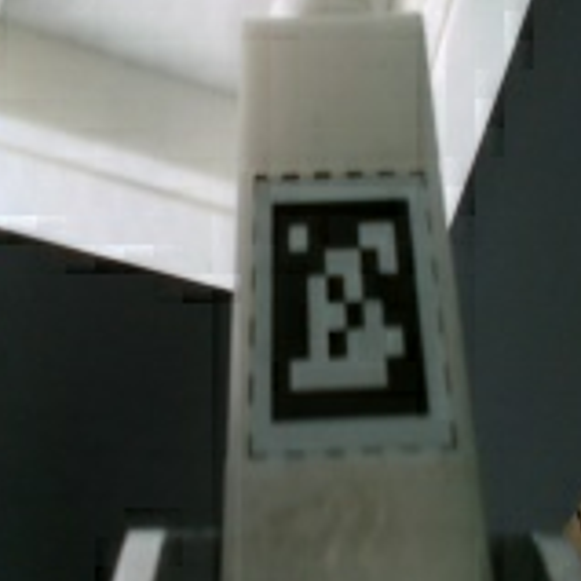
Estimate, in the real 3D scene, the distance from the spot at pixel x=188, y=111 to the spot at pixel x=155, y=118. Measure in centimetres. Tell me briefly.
distance from the spot at pixel x=188, y=111 to the spot at pixel x=155, y=118 is roughly 1.1 cm

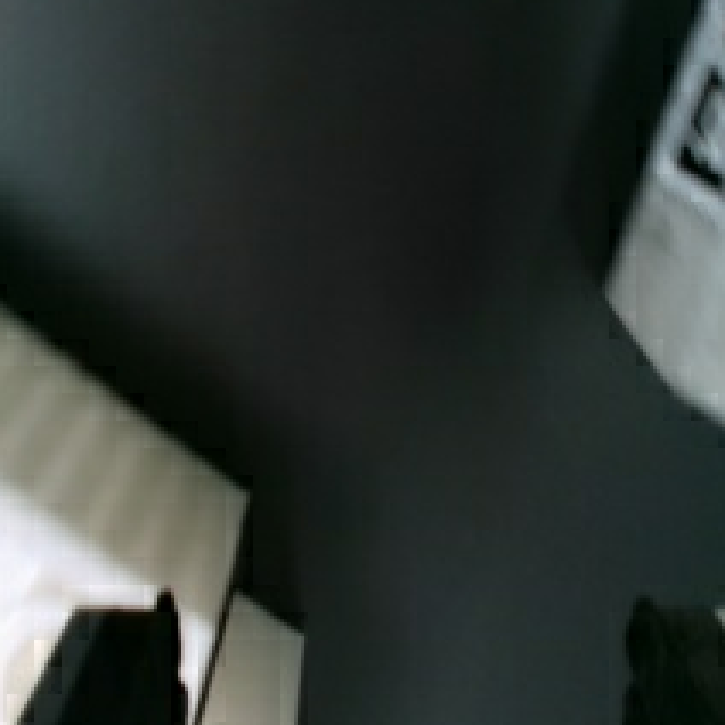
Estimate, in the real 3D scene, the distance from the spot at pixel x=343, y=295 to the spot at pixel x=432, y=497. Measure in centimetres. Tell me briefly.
distance from the spot at pixel x=343, y=295 to the spot at pixel x=432, y=497 is roughly 3.8 cm

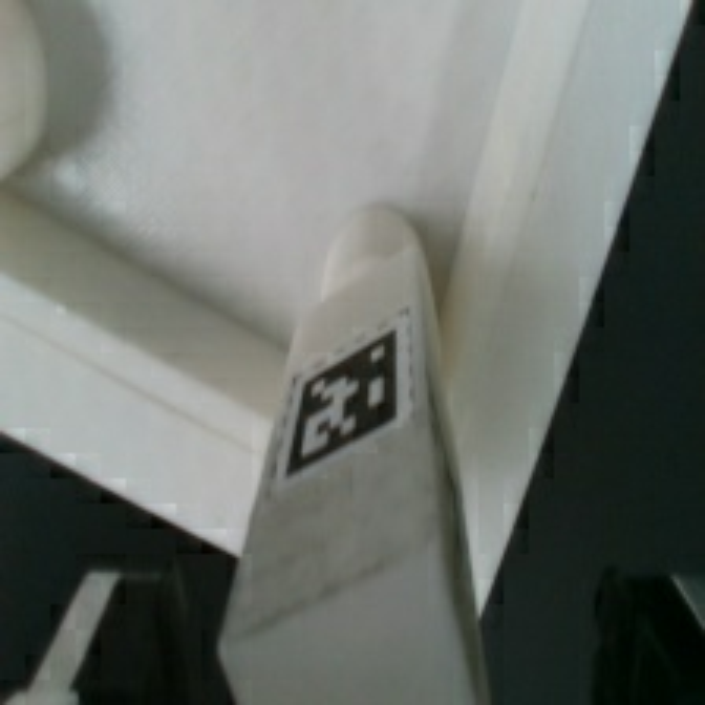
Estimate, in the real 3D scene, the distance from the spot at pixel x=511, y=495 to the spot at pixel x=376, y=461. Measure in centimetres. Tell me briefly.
distance from the spot at pixel x=511, y=495 to the spot at pixel x=376, y=461 is roughly 7.2 cm

